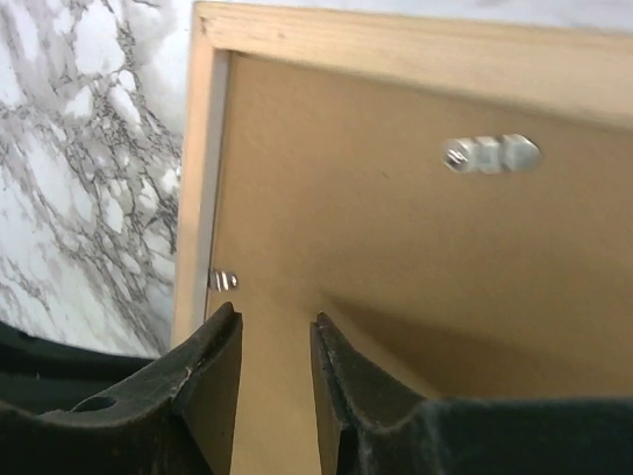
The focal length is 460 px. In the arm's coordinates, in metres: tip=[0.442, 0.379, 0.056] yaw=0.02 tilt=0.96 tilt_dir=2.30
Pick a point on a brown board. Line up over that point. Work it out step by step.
Brown board: pixel (512, 285)
Spot straight below the gripper: (320, 306)
Gap right in the image: about 0.065 m
Gap up in the image: about 0.019 m
Image right, in the arm's axes = (cos(yaw), sin(yaw)) = (cos(0.02), sin(0.02)) = (1.000, 0.020)
Image up, in the arm's axes = (-sin(yaw), cos(yaw)) = (-0.020, 1.000)
Move = gap right * image right + gap up * image up = 0.065 * (1.000, 0.020) + 0.019 * (-0.020, 1.000) = (0.065, 0.020) m
Target = tip + move = (0.442, 0.379) + (0.065, 0.020) = (0.507, 0.399) m
Distance to move = sqrt(0.065^2 + 0.020^2) = 0.068 m
Already lined up (within 0.02 m)? 0.068 >= 0.02, so no
